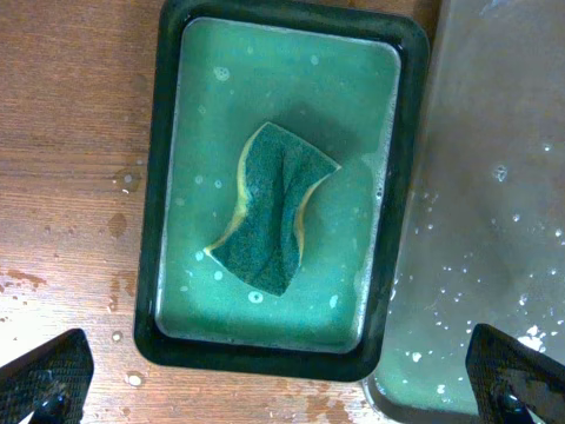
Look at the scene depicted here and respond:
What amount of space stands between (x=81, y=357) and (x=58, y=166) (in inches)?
10.21

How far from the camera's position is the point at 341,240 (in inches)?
12.45

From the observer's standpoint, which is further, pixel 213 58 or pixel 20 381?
pixel 213 58

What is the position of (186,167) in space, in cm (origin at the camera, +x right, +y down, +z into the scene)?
(-7.6, -3.5, 30.4)

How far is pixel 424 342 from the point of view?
0.33 metres

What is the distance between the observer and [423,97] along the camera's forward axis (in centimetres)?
30.0

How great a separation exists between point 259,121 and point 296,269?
0.12 metres

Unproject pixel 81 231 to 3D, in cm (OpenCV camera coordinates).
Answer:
(-16.4, 1.6, 31.0)

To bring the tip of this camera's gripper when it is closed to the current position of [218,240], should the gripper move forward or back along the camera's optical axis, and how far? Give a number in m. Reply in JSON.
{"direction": "forward", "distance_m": 0.200}

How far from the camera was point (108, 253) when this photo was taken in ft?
1.03

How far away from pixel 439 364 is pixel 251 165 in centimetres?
23.9

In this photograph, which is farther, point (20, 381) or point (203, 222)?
point (203, 222)

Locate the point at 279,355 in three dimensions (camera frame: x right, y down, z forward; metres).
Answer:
(-0.003, 0.120, 0.321)

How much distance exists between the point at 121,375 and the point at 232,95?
9.90 inches

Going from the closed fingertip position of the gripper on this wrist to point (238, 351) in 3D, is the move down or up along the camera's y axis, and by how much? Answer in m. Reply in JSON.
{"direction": "down", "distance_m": 0.082}

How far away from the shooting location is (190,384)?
1.076ft

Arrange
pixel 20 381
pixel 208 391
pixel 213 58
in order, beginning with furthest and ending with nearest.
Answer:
1. pixel 208 391
2. pixel 213 58
3. pixel 20 381

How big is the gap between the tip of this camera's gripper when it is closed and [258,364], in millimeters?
240

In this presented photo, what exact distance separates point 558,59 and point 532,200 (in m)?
0.12

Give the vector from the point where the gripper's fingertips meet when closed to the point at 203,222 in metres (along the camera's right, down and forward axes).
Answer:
(-0.063, -0.026, 0.214)

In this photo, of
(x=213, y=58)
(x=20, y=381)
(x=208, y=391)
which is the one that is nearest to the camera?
(x=20, y=381)

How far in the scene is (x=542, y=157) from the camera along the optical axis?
1.052 feet

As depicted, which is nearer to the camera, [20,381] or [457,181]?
[20,381]

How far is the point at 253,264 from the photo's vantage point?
28.8 centimetres

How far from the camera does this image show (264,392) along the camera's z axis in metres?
0.33

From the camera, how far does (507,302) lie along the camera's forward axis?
1.088ft

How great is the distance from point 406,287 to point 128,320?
0.777 ft
